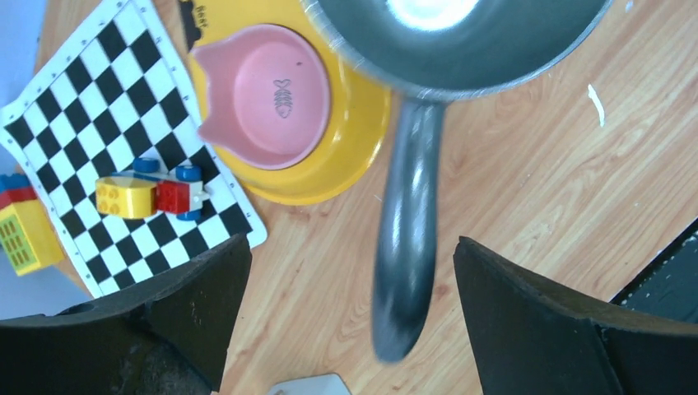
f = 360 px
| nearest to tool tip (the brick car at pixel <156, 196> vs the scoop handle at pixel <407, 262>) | The scoop handle |
